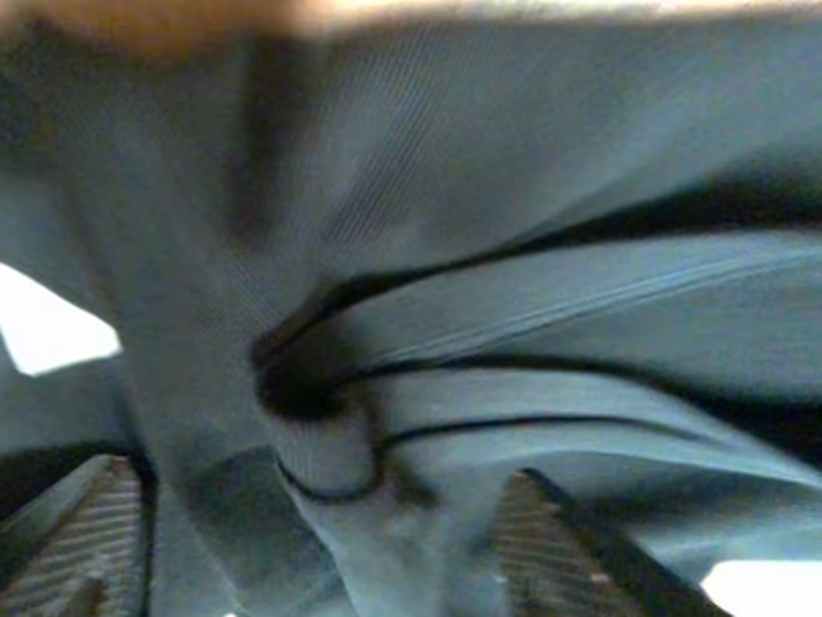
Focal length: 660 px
(1) how far do my fingers have to go to hit the fabric @ (x=666, y=194), each way
Roughly is fine. Tell me briefly.
Solution: 6cm to the right, 4cm up and 3cm forward.
